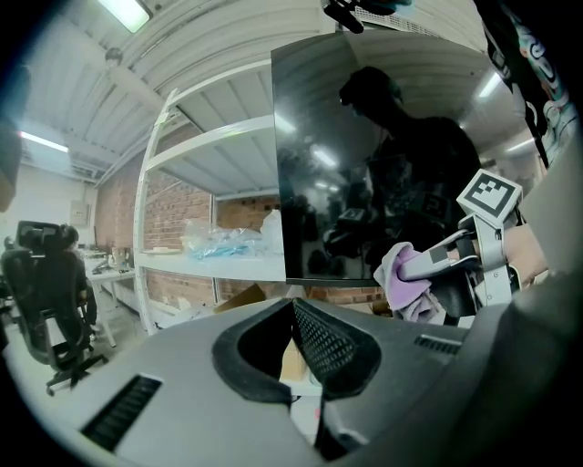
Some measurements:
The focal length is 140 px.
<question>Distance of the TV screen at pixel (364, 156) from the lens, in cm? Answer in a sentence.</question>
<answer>The TV screen at pixel (364, 156) has a depth from the camera of 22.0 centimetres.</answer>
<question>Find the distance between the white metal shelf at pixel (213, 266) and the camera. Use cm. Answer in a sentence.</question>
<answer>Along the camera's viewing axis, the white metal shelf at pixel (213, 266) is 34.0 centimetres out.</answer>
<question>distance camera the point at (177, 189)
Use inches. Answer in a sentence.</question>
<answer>In this image, the depth of the point at (177, 189) is roughly 47.6 inches.</answer>
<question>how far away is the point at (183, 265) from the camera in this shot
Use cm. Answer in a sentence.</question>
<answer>In camera coordinates, the point at (183, 265) has a depth of 36.2 centimetres.</answer>
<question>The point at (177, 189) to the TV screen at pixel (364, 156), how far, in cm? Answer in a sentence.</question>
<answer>The segment joining the point at (177, 189) and the TV screen at pixel (364, 156) has a length of 172.8 centimetres.</answer>
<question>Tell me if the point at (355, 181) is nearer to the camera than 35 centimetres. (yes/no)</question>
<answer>Yes.</answer>
